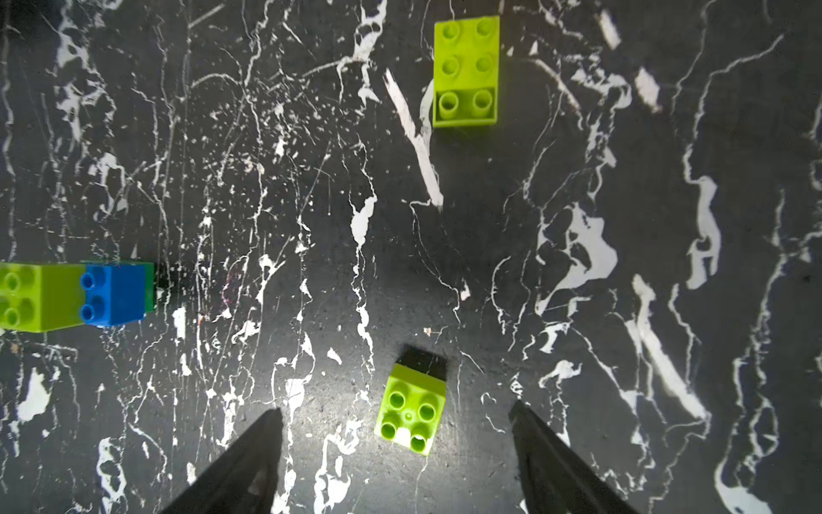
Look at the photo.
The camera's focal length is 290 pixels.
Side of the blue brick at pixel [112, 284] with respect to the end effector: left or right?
left
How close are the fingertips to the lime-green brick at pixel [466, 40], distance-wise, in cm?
16.3
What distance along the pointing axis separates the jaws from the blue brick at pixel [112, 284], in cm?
7.4
